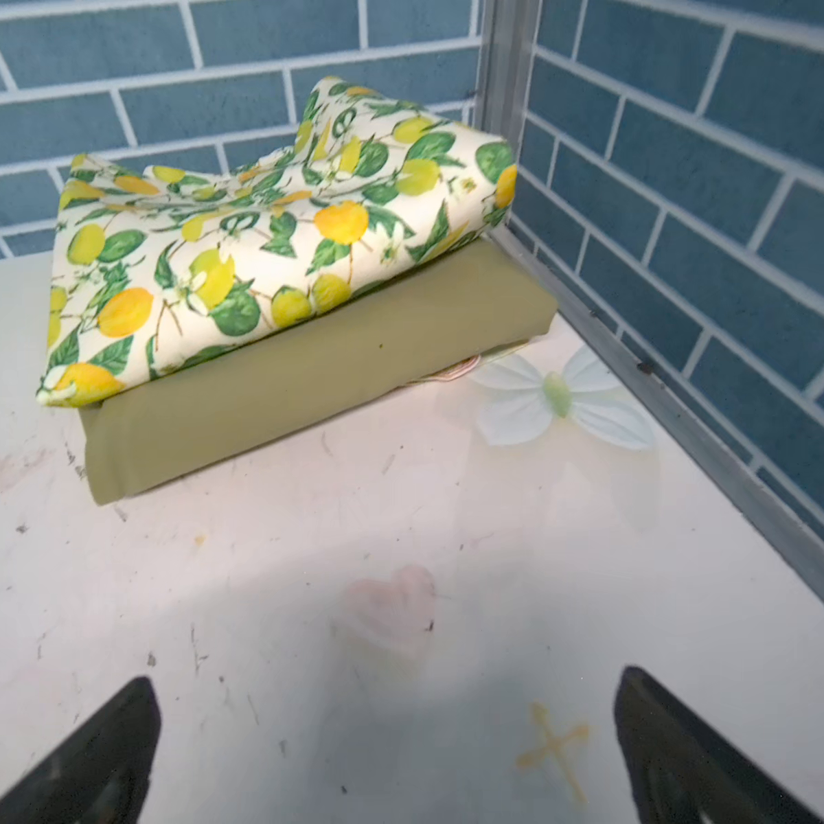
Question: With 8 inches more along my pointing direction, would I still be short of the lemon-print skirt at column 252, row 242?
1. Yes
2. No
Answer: 2. No

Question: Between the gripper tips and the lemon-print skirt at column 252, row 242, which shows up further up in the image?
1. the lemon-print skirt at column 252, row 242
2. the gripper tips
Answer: 1. the lemon-print skirt at column 252, row 242

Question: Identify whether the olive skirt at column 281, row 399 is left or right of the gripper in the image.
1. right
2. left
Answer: 2. left

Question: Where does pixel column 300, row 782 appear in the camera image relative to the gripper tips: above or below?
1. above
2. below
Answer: 2. below

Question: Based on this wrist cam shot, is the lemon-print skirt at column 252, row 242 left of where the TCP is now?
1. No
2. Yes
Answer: 2. Yes

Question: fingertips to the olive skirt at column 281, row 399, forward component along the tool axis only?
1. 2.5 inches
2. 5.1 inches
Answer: 2. 5.1 inches

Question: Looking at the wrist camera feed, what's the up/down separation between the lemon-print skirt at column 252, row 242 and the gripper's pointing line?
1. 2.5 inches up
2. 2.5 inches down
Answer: 1. 2.5 inches up

